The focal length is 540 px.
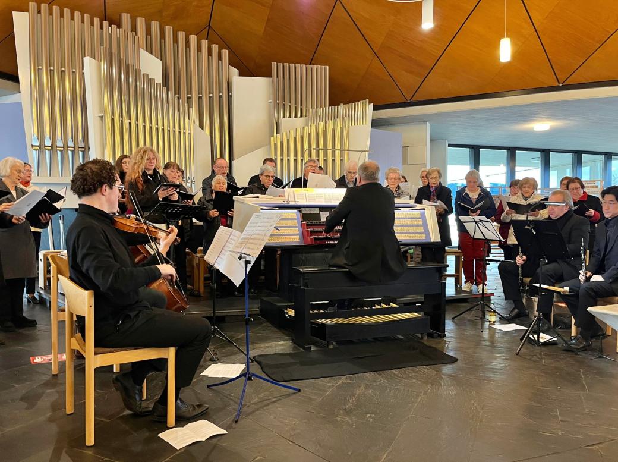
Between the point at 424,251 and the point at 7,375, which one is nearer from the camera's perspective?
the point at 7,375

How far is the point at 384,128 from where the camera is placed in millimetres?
11422

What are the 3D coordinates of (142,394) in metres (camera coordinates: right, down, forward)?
(-0.98, 0.96, 3.16)

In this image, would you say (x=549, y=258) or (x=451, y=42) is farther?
(x=451, y=42)

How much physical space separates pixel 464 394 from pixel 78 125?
6.87 metres

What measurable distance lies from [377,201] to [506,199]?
14.0 ft

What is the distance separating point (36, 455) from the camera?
2561 mm

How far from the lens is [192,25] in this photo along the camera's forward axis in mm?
9617

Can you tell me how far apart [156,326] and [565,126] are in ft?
37.3

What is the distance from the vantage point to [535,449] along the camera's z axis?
8.74ft

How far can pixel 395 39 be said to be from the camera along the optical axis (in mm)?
9797

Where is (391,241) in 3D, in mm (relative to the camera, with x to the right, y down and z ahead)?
(671, 87, 4383)

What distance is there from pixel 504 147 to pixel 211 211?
11343mm

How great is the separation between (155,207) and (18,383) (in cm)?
165

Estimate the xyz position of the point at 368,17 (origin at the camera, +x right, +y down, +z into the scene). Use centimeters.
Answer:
(106, -380, 959)

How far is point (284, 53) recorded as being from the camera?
10.2 metres

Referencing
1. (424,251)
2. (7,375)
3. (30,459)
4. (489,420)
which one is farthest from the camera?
(424,251)

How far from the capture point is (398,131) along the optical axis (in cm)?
1123

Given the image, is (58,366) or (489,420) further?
(58,366)

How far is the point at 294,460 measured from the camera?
99.7 inches

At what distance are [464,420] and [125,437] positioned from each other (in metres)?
1.82

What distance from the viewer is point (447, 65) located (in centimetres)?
977

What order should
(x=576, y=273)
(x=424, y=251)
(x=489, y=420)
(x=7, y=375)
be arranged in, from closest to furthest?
(x=489, y=420), (x=7, y=375), (x=576, y=273), (x=424, y=251)
